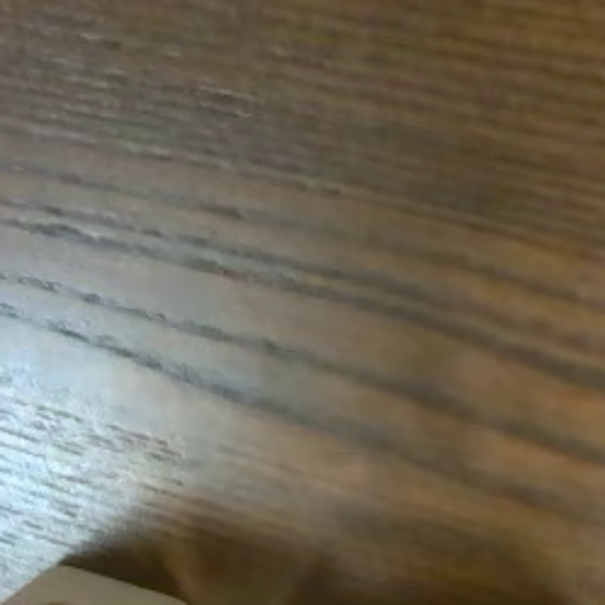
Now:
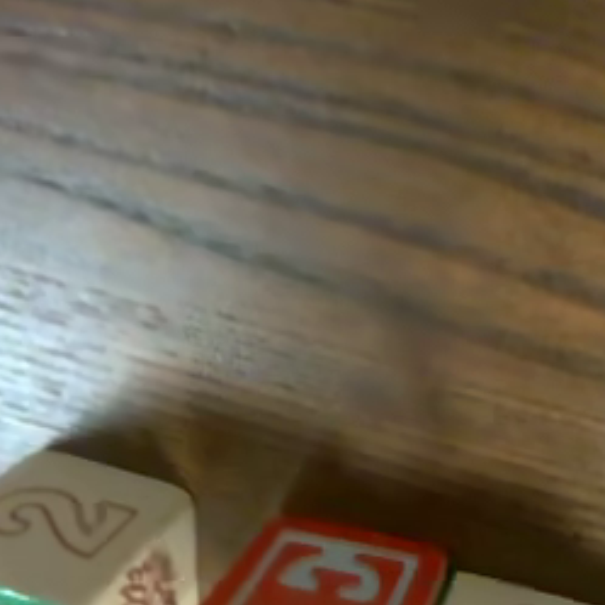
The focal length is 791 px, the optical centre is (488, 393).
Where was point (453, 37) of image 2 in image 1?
[428, 224]
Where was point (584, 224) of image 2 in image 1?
[545, 381]
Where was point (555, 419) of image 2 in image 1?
[523, 547]
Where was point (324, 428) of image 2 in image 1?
[315, 552]
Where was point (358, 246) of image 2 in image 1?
[346, 395]
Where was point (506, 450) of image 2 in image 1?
[480, 574]
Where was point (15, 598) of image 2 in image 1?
out of view
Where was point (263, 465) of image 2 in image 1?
[259, 583]
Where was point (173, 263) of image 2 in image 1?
[182, 405]
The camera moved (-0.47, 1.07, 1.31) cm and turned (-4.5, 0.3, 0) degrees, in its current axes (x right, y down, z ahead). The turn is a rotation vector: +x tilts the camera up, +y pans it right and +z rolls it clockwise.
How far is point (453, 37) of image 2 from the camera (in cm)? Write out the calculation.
In image 1: (428, 224)
Lens distortion: small
Without the rotation = (428, 224) rotated by (4.5, -0.3, 0) degrees = (423, 158)
Disparity in y = 158 - 37 = 121 px
Pixels from centre = 158 - 393 = -235 px
Depth = (focal length * move down - pixels from centre * move ahead) / disparity = (791 * 1.07 - (-235) * 1.31) / 121 = (846.37 - (-307.85)) / 121 = 1154.22 / 121 = 9.5 cm
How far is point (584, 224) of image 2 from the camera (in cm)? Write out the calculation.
In image 1: (545, 381)
Lens distortion: small
Without the rotation = (545, 381) rotated by (4.5, -0.3, 0) degrees = (541, 319)
Disparity in y = 319 - 224 = 95 px
Pixels from centre = 319 - 393 = -74 px
Depth = (focal length * move down - pixels from centre * move ahead) / disparity = (791 * 1.07 - (-74) * 1.31) / 95 = (846.37 - (-96.94)) / 95 = 943.31 / 95 = 9.9 cm
